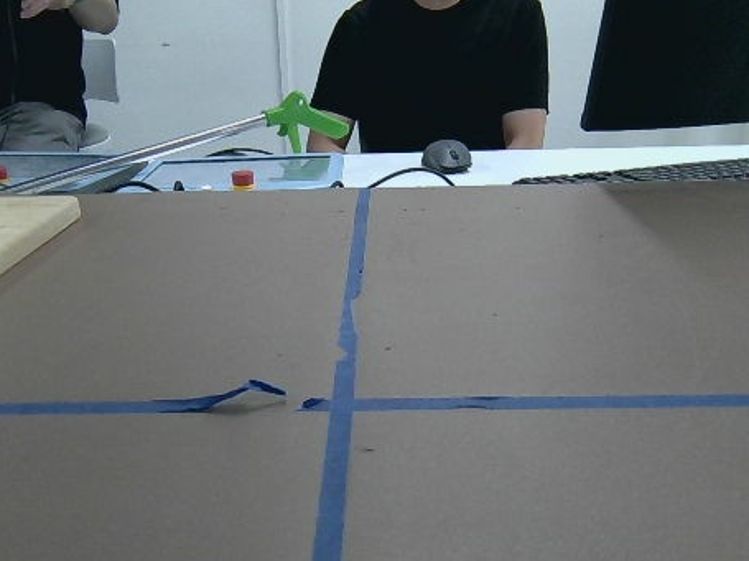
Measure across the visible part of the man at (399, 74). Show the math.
Actual span ≈ 47.6 cm
Endpoints: (320, 74), (547, 74)
Span in pixels = 547 - 320 = 227 px
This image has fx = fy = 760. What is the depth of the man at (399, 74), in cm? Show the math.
Depth = focal length · actual span / span in pixels = 760 · 47.6 / 227 = 159.4 cm
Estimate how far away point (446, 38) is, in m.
1.538
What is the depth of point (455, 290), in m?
0.462
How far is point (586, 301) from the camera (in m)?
0.441
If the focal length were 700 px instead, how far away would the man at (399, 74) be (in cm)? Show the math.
Depth = focal length · actual span / span in pixels = 700 · 47.6 / 227 = 146.8 cm
